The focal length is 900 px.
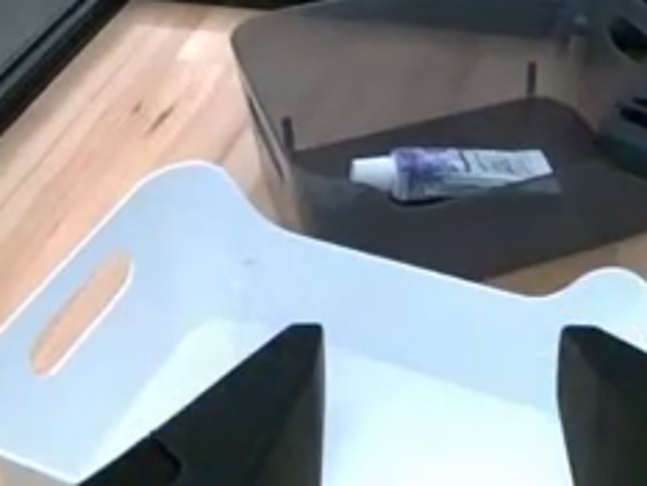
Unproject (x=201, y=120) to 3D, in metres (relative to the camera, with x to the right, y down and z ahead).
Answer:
(-0.068, -0.069, 0.507)

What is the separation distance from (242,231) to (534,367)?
12.4 cm

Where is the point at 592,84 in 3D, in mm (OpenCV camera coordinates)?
(146, -86, 477)

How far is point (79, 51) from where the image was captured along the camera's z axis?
569 mm

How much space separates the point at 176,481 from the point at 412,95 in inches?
17.01

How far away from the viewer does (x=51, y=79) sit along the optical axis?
1.784 ft

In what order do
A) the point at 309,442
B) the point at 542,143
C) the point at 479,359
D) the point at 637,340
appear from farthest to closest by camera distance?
the point at 542,143
the point at 479,359
the point at 637,340
the point at 309,442

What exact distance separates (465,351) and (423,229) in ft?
0.190

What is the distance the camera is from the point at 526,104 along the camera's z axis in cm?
49.5

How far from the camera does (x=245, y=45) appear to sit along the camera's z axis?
420 millimetres

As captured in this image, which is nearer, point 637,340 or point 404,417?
point 637,340

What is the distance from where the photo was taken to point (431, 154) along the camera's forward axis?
434mm

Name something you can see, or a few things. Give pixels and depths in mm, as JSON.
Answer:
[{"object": "white tray", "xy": [167, 348], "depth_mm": 367}, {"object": "grey tray", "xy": [306, 101], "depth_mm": 462}]

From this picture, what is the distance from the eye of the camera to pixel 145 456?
74 millimetres

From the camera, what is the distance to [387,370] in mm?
360

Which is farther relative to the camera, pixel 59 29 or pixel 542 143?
pixel 59 29

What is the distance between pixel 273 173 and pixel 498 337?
0.140 metres

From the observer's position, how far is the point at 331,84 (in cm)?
46.5
